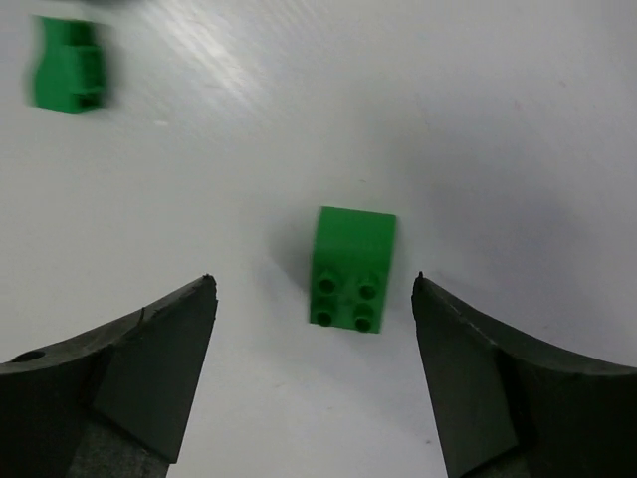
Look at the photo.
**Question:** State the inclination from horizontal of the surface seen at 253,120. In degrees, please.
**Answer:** 0 degrees

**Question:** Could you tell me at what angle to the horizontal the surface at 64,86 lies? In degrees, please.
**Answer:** 2 degrees

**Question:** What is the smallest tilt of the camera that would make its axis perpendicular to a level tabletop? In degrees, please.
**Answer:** 29 degrees

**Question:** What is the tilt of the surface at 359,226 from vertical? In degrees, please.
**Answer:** 30 degrees

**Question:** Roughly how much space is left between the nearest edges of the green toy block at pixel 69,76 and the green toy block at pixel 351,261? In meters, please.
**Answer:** 0.097 meters

